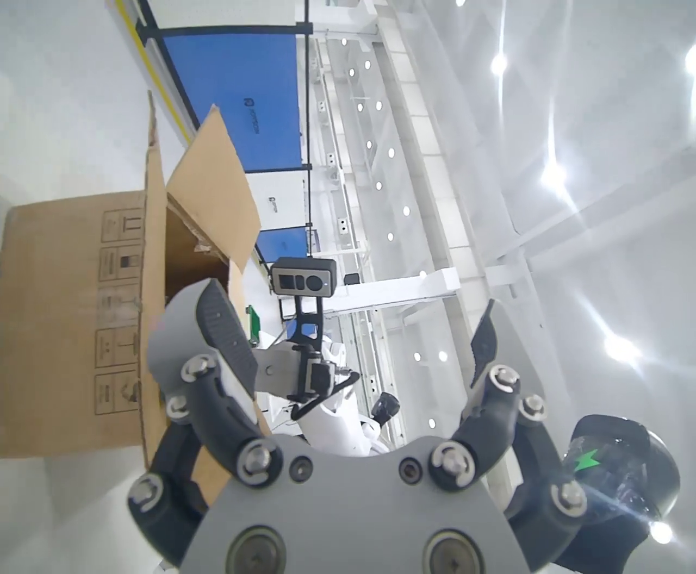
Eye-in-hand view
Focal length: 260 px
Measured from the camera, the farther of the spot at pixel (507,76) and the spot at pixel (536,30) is the spot at pixel (507,76).
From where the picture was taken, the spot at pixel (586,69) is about 2.85 m away.
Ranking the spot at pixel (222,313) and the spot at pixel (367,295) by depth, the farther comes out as the spot at pixel (367,295).
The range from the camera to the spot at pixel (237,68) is 1.91 m.
